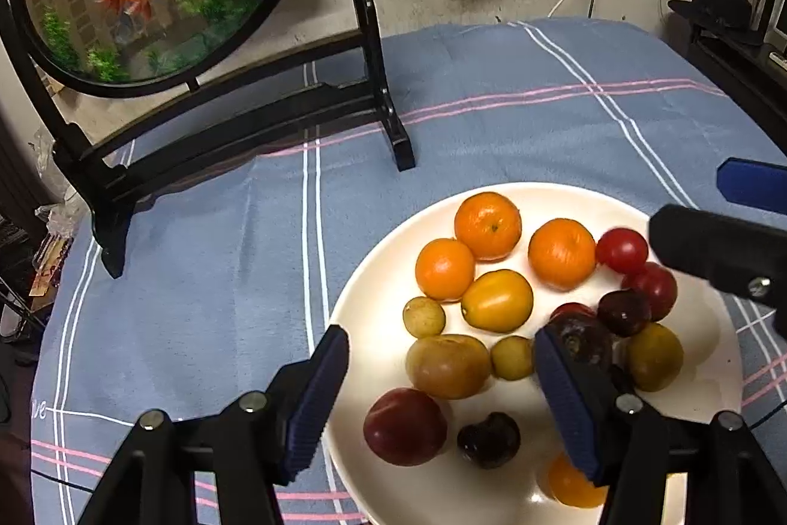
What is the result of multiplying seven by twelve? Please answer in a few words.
The result is eighty-four.
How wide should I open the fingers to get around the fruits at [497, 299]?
0.042 meters.
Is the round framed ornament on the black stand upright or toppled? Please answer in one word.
Upright
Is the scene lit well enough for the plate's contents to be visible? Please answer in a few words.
Yes, it is adequately lit.
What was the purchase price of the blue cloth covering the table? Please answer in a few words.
The photo cannot show that.
